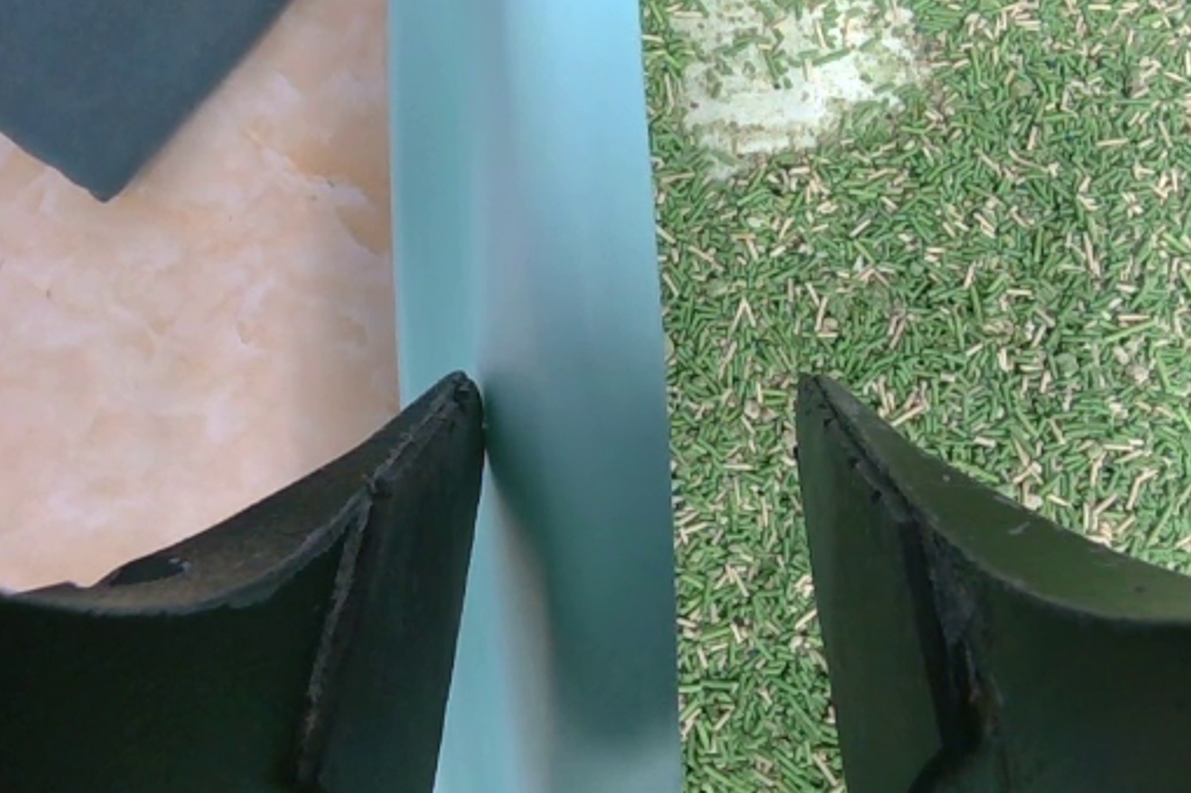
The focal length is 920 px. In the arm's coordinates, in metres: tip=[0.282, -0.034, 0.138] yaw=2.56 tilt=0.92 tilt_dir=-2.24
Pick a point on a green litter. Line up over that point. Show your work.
Green litter: pixel (1011, 29)
Going straight down, the gripper lands at: (642, 399)
Gap right in the image ≈ 0.122 m
Gap up in the image ≈ 0.100 m
Image right, in the arm's axes = (cos(yaw), sin(yaw)) = (cos(2.56), sin(2.56)) = (-0.836, 0.549)
Image up, in the arm's axes = (-sin(yaw), cos(yaw)) = (-0.549, -0.836)
Move = gap right × image right + gap up × image up = 0.122 × (-0.836, 0.549) + 0.100 × (-0.549, -0.836) = (-0.157, -0.017) m
New position = tip + move = (0.282, -0.034) + (-0.157, -0.017) = (0.125, -0.051) m
Distance to move = √((-0.157)² + (-0.017)²) = 0.158 m
Lined up before the move (within 0.02 m)? 0.158 ≥ 0.02, so no
